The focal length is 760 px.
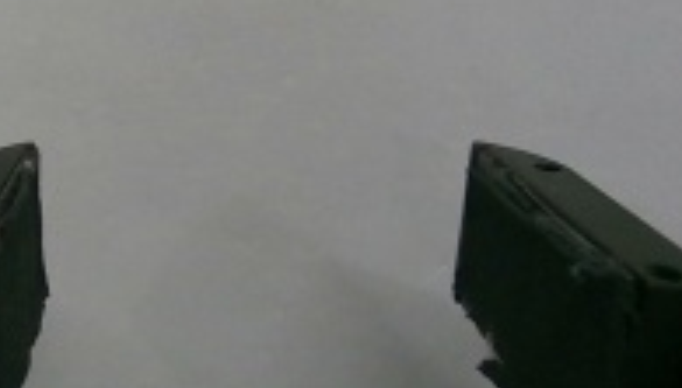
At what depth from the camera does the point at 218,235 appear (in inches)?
5.10

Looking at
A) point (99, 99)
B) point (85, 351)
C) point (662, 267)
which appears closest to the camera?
point (662, 267)

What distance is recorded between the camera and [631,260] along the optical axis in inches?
2.95

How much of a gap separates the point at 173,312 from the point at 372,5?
0.075 meters

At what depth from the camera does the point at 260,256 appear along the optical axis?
129 mm

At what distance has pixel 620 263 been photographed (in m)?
0.075

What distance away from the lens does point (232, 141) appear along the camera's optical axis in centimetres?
13.9

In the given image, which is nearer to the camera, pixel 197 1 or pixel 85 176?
pixel 85 176

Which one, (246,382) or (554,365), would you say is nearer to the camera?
(554,365)

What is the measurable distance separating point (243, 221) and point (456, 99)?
4.7cm

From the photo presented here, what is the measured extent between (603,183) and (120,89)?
3.48 inches

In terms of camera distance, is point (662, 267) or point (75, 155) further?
point (75, 155)

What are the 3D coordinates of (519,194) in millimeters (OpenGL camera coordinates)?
(19, 0, -91)

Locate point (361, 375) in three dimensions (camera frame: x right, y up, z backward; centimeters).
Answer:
(0.3, -2.8, -12.2)

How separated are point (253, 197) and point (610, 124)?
66 mm

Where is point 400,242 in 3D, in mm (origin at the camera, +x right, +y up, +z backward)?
(9, -8, -133)

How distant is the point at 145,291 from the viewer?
12.4 cm

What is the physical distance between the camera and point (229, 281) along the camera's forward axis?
126 mm

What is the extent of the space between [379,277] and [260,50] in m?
0.051

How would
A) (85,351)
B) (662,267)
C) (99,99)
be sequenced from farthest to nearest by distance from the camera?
1. (99,99)
2. (85,351)
3. (662,267)

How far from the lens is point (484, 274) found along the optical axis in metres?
0.097

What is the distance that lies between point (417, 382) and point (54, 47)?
9.3cm

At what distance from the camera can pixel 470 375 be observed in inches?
4.88
